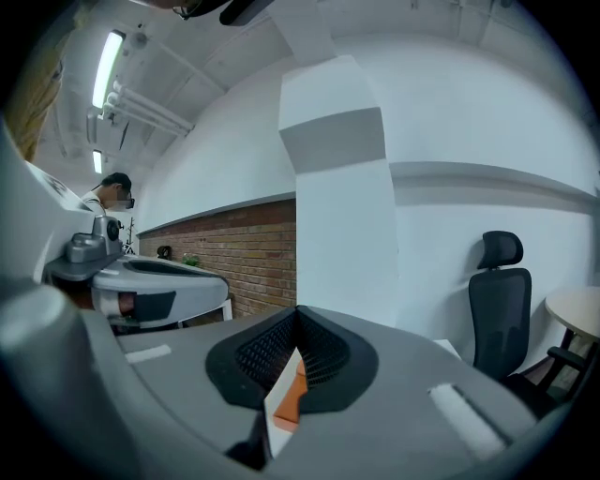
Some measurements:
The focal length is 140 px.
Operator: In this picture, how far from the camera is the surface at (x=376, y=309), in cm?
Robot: Its depth is about 47 centimeters.
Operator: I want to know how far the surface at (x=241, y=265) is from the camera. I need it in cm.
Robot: About 101 centimeters from the camera.
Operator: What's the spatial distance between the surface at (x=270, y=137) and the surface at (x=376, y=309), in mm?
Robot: Around 1093 millimeters.
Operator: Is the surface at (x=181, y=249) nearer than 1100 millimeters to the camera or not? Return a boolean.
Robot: false
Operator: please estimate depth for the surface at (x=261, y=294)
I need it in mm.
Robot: 932 millimeters from the camera.
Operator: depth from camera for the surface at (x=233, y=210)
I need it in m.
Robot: Roughly 1.07 meters from the viewpoint.
